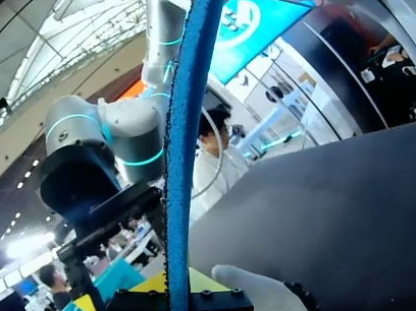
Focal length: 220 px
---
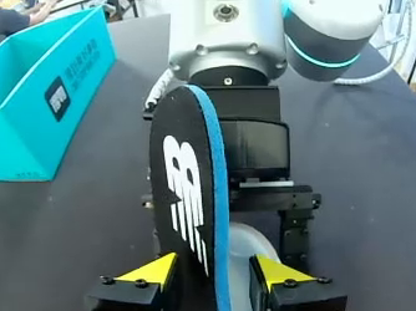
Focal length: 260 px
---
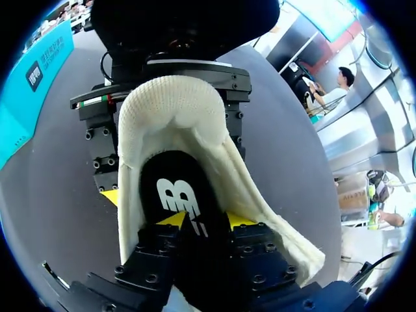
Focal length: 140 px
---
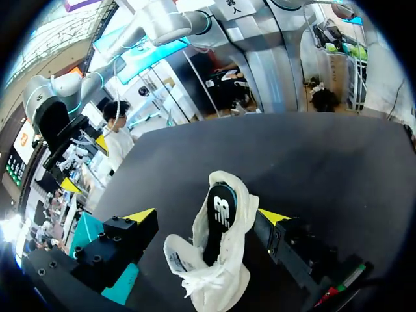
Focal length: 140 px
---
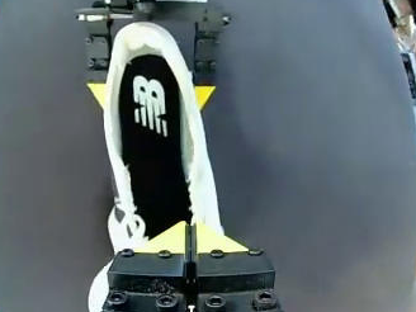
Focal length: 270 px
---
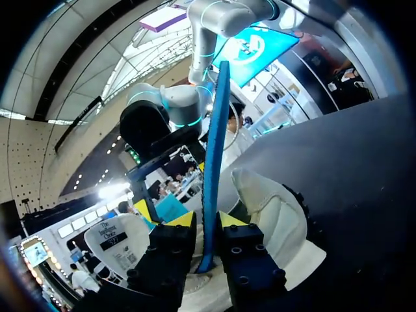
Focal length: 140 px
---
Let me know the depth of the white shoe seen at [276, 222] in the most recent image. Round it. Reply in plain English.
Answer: It's 9 cm away.
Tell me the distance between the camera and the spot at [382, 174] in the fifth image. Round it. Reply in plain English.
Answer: Depth: 32 cm.
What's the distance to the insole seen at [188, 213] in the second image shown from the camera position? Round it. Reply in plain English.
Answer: The depth is 11 cm.
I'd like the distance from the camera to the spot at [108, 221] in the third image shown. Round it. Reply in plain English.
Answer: It's 11 cm away.
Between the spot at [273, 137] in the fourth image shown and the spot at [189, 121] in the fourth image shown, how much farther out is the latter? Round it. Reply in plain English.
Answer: The gap is 169 cm.
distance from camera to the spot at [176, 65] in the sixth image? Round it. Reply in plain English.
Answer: I'd say 501 cm.
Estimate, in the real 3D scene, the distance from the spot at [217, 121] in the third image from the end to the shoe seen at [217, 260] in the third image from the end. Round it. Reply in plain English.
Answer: Best guess: 51 cm.
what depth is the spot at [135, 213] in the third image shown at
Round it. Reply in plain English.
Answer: It's roughly 7 cm from the lens.
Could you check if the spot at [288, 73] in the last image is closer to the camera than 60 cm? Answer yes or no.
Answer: No
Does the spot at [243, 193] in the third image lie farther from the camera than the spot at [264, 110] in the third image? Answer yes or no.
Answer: No
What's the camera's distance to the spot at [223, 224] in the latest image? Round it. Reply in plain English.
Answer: Its depth is about 9 cm.
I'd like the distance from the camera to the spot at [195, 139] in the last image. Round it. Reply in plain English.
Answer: Around 21 cm.
